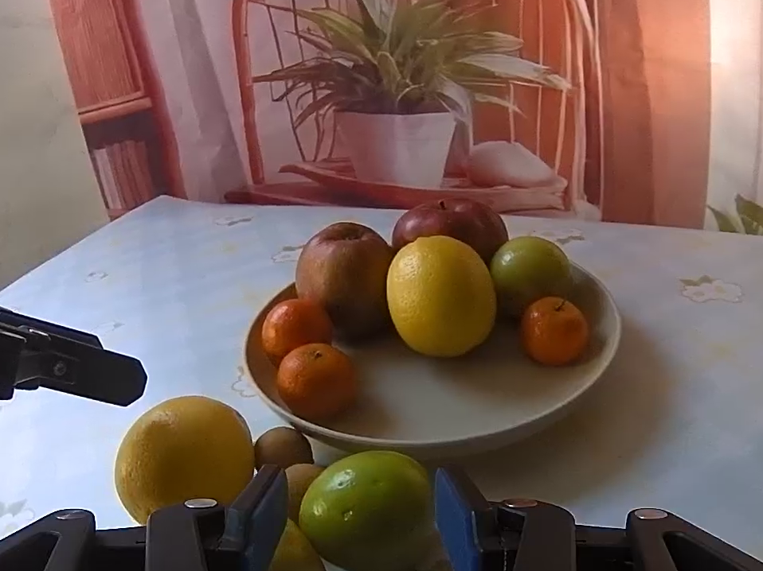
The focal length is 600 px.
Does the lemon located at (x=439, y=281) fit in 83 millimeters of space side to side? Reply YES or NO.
YES
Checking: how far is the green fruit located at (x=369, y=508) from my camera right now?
186 millimeters
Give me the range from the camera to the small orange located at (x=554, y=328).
279 millimeters
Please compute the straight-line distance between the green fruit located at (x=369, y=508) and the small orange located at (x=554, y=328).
143 millimeters
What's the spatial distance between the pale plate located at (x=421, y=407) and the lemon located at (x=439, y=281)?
60 millimeters
